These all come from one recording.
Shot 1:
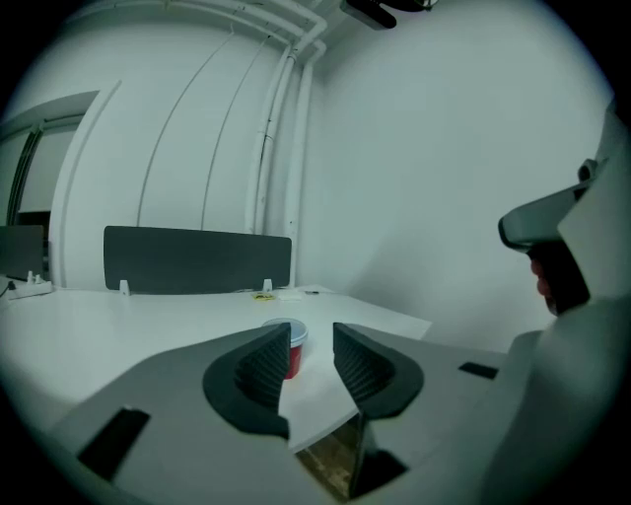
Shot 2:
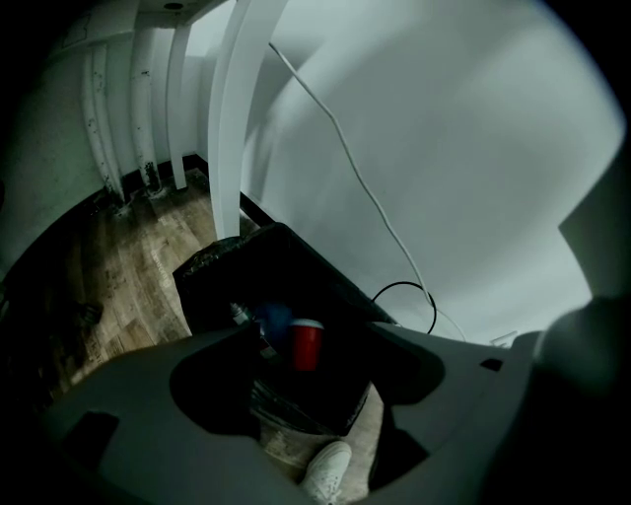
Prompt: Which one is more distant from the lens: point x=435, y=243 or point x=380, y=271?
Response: point x=380, y=271

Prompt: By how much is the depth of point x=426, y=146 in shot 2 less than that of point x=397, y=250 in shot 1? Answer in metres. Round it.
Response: 0.39

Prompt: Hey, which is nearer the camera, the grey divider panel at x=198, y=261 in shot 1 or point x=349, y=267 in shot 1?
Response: grey divider panel at x=198, y=261 in shot 1

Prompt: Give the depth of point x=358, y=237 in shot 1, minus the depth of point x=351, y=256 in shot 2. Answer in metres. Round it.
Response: 0.32

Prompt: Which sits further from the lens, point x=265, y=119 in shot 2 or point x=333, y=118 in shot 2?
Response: point x=265, y=119 in shot 2

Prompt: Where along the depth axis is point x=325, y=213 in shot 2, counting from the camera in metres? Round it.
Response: 0.40

